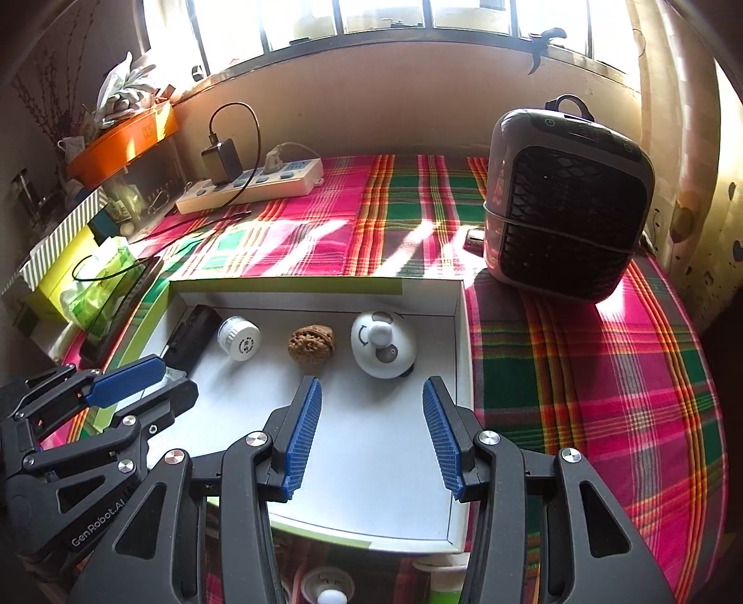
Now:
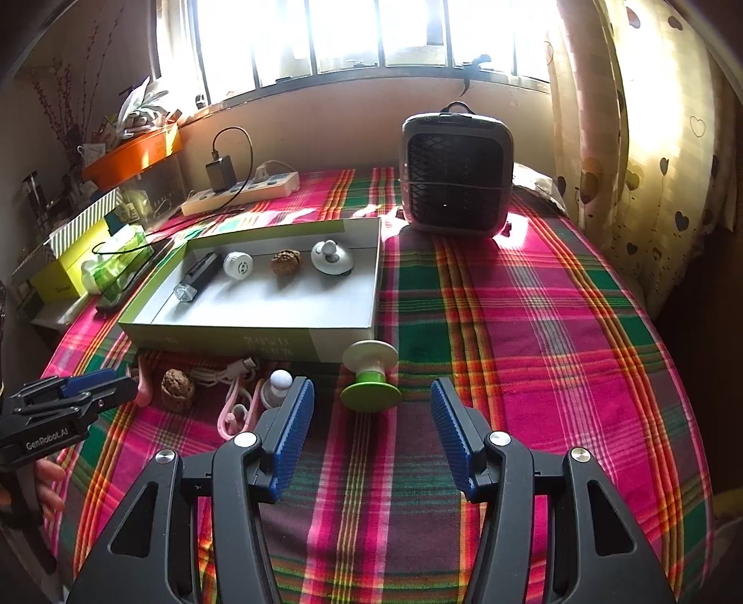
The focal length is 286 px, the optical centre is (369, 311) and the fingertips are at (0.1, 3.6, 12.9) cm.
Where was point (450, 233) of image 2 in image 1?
[545, 294]
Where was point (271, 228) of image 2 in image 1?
[287, 277]
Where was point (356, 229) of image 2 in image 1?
[420, 292]
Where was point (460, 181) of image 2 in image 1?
[580, 232]
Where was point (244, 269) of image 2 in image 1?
[249, 346]
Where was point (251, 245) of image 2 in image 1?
[259, 298]
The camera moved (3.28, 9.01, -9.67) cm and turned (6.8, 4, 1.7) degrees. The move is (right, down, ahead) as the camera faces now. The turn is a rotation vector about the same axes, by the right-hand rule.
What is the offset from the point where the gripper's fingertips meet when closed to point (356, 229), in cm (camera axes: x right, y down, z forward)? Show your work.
Match in image 1: (420, 292)
Lens distortion: small
With the camera's turn undone = (420, 292) rotated by (-6.8, -4, -1.7) degrees = (399, 325)
Disparity in y = 325 − 229 = 96 px
Pixels from centre = 325 − 311 = 14 px
Depth = (focal length × move down − pixels from centre × move ahead) / disparity = (286 × 9.01 − 14 × (-9.67)) / 96 = (2576.86 − (-135.38)) / 96 = 2712.24 / 96 = 28.3 cm
Right of the camera ≈ -1.3 cm
Down from the camera ≈ -8.4 cm
Offset = (right, down, depth) − fingertips = (-1.3, -8.4, 28.3) − (0.1, 3.6, 12.9) = (-1.4, -12.0, 15.4) cm
If I closed now, would that point be between the fingertips? no
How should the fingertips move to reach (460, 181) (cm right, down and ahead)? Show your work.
Match in image 1: (580, 232)
Lens distortion: too large to triangulate
Depth by eye ≈ 24.6 cm
Right of the camera ≈ 8.8 cm
Down from the camera ≈ -12.6 cm
Offset = (right, down, depth) − fingertips = (8.8, -12.6, 24.6) − (0.1, 3.6, 12.9) = (8.7, -16.2, 11.7) cm
If I closed now, would that point be between the fingertips? no
